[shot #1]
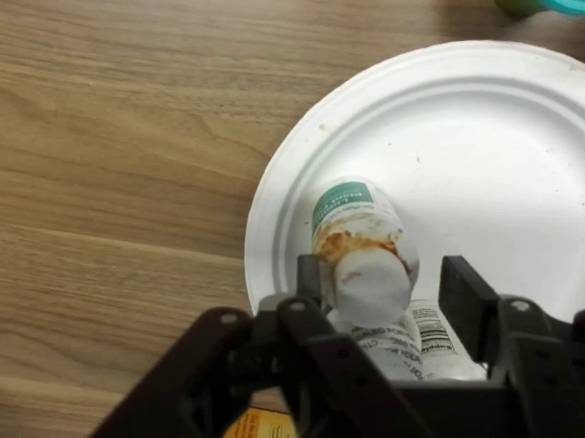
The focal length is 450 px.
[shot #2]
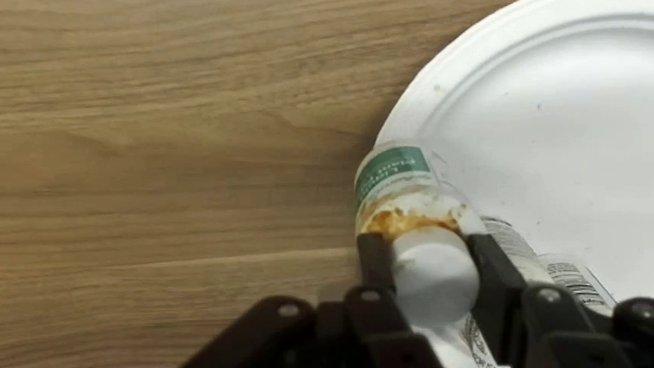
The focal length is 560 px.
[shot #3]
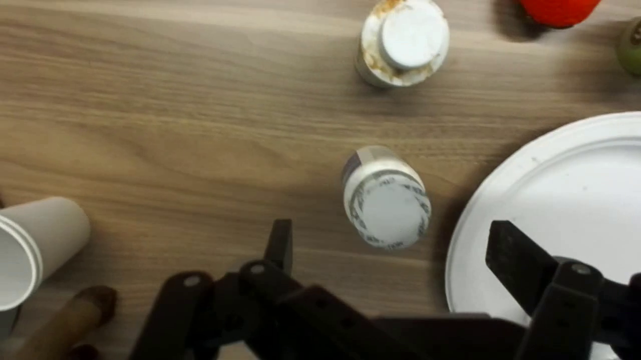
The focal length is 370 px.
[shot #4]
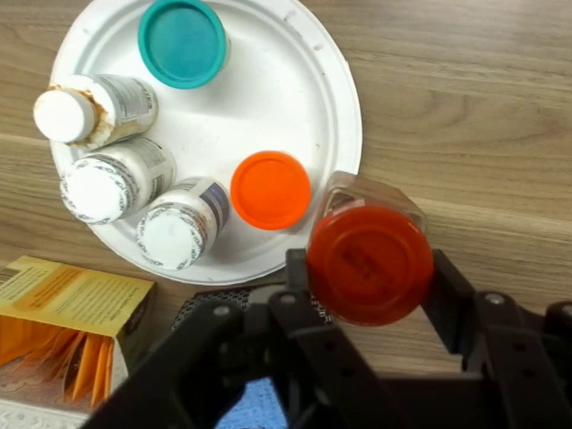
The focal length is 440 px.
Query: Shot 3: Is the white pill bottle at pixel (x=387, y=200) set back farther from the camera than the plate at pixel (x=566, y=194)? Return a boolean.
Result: false
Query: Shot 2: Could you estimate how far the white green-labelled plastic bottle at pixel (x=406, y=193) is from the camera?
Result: 7.1 inches
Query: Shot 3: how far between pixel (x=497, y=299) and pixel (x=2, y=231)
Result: 13.4 inches
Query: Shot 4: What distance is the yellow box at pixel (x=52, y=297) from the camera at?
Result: 12.2 inches
